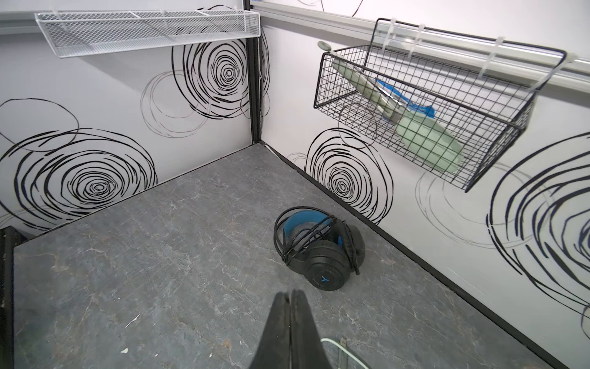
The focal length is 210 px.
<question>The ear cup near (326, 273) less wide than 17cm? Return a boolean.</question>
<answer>true</answer>
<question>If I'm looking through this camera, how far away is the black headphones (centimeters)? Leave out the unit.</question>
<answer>41.9</answer>
